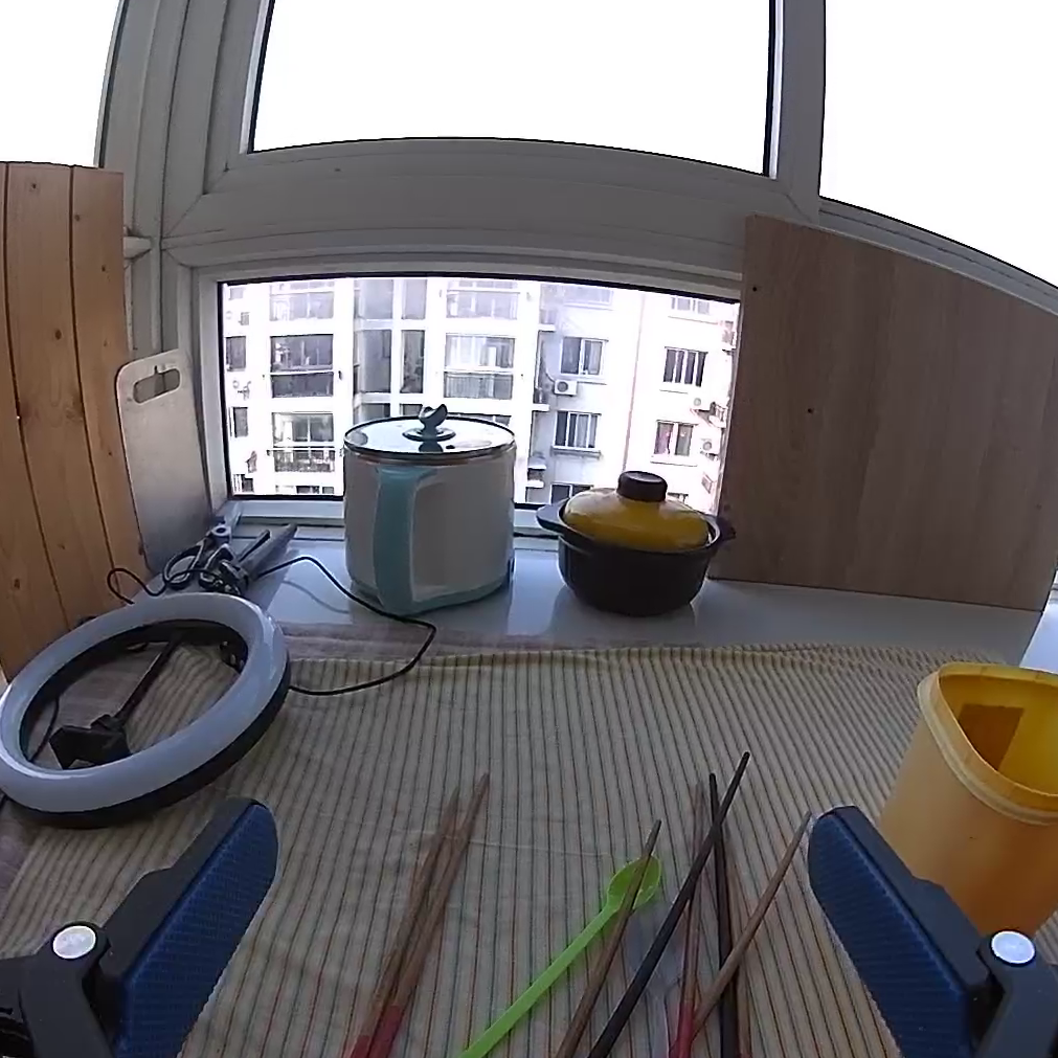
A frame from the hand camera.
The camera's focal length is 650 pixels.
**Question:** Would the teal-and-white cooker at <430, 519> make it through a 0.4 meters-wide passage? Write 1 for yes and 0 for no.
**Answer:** 1

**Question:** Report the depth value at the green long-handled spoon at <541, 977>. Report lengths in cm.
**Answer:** Around 28.3 centimeters.

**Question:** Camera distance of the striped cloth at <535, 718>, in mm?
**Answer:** Around 471 millimeters.

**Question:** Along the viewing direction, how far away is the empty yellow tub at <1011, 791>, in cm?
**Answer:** Around 20.9 centimeters.

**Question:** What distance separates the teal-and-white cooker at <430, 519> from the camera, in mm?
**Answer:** Around 545 millimeters.

